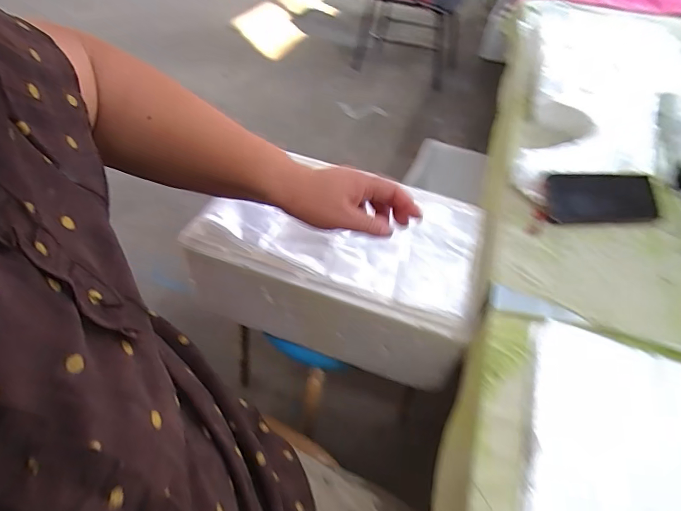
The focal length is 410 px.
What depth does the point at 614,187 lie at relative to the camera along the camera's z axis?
1.915 feet

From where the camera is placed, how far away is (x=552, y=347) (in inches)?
16.65

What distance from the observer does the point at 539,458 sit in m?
0.347

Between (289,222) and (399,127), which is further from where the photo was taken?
(399,127)

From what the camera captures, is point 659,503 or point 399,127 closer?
point 659,503

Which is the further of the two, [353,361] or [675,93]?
[675,93]

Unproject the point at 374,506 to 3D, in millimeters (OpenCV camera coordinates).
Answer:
(33, 247, 406)

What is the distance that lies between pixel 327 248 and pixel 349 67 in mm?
2297

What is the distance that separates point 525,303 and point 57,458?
442 mm

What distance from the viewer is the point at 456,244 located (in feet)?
1.930

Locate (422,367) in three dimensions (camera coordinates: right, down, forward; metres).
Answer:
(0.112, 0.154, 0.564)

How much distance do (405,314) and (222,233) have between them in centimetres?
26.2

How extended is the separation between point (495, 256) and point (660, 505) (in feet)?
0.951

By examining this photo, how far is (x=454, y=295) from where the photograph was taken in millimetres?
523

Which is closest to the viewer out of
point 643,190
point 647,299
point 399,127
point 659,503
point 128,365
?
point 128,365

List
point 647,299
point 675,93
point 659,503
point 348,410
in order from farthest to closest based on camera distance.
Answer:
1. point 348,410
2. point 675,93
3. point 647,299
4. point 659,503

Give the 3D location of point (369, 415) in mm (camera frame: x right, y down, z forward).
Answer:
(73, 400, 1034)

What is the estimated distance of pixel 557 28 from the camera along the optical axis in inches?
41.09

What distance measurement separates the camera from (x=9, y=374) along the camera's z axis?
15.8 centimetres

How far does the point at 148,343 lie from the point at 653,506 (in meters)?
0.393

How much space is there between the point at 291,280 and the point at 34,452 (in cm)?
38.8

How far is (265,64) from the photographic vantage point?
250.4 cm

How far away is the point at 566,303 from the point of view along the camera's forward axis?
0.473 meters
